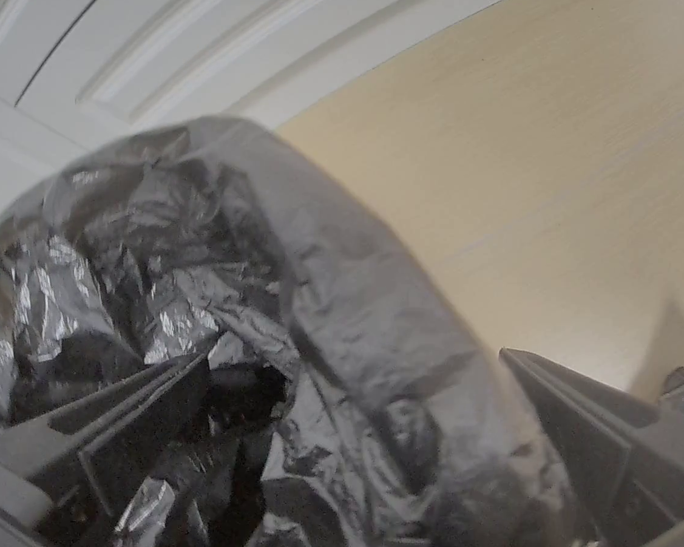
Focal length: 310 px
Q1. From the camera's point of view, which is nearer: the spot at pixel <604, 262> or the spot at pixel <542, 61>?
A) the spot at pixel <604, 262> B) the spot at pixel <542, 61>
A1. A

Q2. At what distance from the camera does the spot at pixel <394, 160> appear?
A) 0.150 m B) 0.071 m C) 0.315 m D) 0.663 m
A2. C

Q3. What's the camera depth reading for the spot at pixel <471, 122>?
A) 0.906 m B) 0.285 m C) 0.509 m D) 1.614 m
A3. B

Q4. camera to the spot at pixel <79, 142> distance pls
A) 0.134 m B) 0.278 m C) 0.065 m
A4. B

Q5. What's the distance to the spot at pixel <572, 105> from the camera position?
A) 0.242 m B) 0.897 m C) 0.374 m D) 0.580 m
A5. A

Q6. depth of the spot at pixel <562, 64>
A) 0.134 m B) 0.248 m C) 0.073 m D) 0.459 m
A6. B

